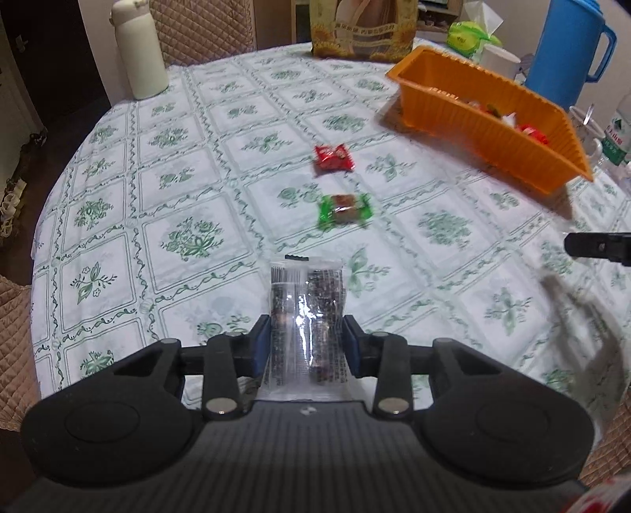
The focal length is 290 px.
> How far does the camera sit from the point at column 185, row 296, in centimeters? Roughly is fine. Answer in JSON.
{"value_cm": 20}
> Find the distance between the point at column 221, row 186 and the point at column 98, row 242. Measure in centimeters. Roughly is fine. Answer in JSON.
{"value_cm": 13}
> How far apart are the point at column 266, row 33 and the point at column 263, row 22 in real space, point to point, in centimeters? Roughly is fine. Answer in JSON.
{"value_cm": 6}
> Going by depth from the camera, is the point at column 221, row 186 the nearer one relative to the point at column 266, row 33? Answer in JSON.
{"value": true}
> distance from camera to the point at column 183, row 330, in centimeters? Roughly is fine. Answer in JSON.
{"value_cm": 19}
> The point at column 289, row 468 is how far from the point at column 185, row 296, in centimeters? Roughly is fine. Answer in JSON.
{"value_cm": 18}
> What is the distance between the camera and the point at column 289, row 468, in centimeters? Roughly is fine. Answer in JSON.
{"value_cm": 4}
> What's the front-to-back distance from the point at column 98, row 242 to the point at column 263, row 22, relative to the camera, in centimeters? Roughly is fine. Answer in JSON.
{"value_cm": 71}
